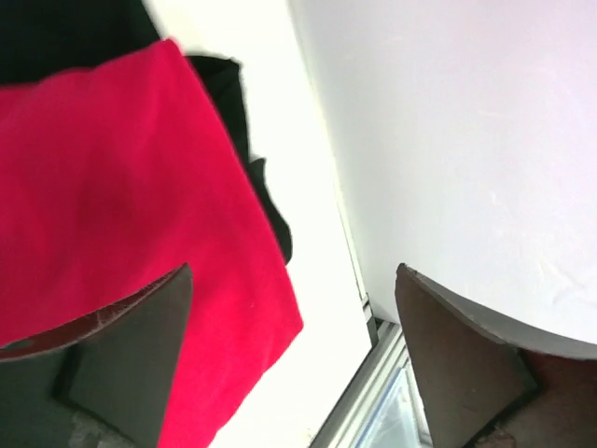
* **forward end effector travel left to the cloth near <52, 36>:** 10 cm.
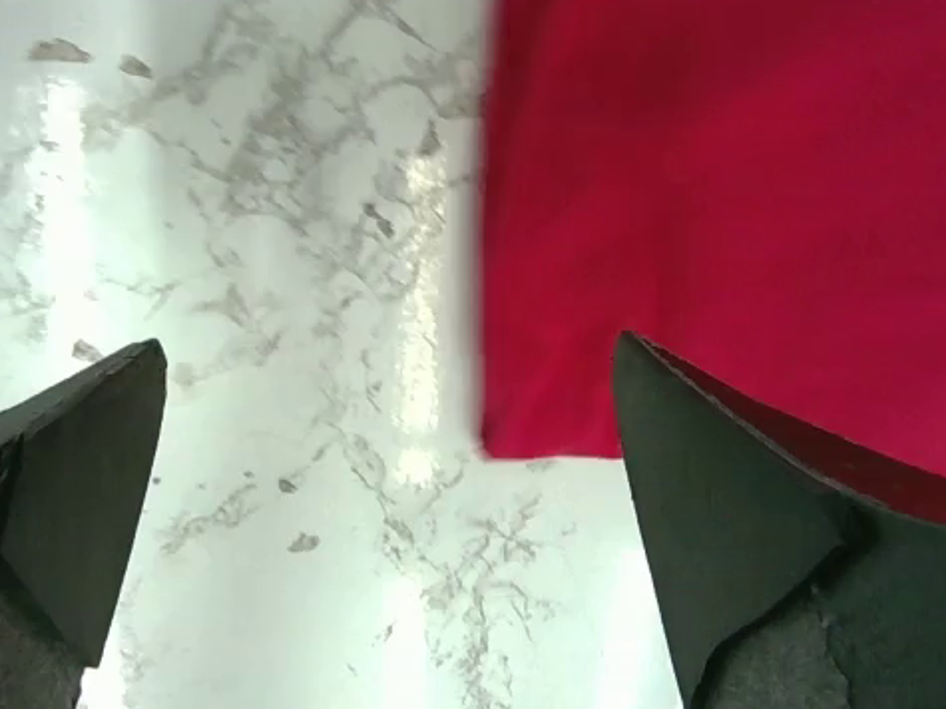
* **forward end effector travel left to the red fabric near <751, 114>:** 12 cm.
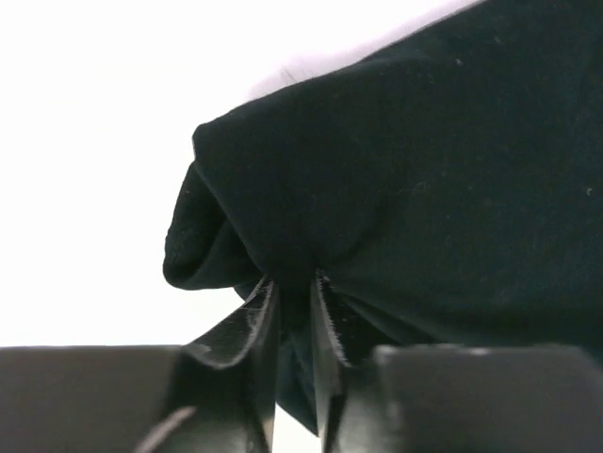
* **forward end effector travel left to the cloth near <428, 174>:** 2 cm.
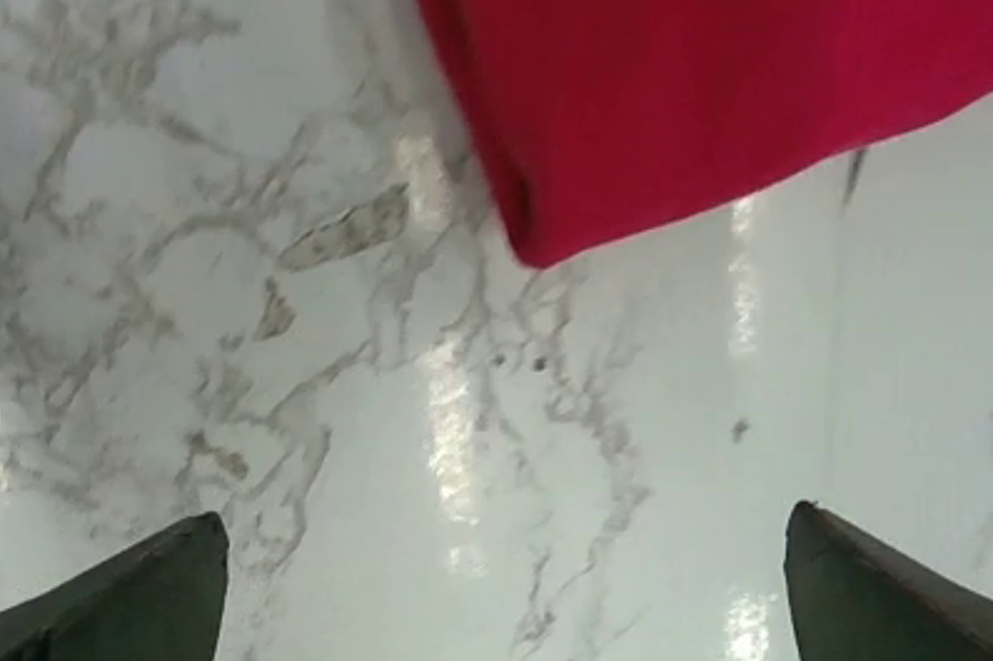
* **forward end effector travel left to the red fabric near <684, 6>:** 8 cm.
